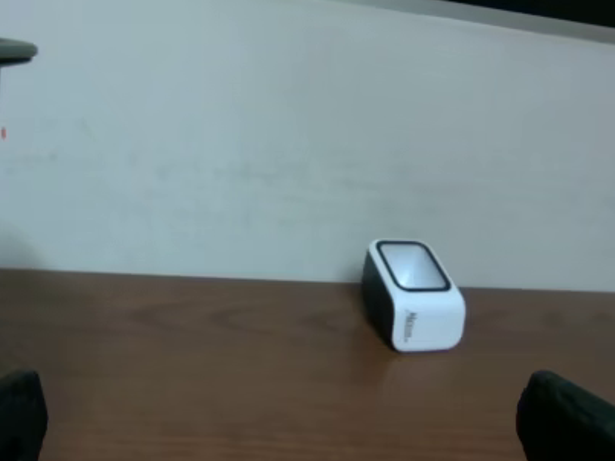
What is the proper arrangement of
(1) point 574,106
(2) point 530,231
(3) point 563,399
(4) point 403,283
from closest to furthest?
(3) point 563,399 < (4) point 403,283 < (1) point 574,106 < (2) point 530,231

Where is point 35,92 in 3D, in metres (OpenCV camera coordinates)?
(-0.289, -0.147, 0.506)

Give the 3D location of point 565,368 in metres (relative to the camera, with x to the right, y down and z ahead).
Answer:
(0.284, 0.152, 0.563)

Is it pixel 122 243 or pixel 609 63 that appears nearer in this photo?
pixel 122 243

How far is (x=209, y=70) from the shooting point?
0.538 meters

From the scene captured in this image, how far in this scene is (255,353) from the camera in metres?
0.493

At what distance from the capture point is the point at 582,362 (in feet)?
1.903

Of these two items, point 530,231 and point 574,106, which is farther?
point 530,231

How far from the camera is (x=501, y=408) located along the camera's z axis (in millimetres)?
478

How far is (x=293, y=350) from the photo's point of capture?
1.674 ft

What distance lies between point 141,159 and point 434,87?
1.169ft

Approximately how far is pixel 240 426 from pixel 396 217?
13.80 inches

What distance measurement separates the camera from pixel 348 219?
63.8cm

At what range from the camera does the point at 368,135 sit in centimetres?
60.4

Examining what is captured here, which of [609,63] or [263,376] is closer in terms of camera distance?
[263,376]

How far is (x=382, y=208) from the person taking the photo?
0.643 m

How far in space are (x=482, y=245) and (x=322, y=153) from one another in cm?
26.8

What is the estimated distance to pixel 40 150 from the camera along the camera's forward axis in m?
0.527

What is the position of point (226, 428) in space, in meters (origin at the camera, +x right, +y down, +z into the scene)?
(-0.065, 0.158, 0.395)

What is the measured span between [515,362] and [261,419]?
30.5cm

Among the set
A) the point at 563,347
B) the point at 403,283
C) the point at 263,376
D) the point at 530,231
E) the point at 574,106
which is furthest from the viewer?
the point at 530,231

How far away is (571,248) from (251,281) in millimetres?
463

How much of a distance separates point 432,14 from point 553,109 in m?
0.206
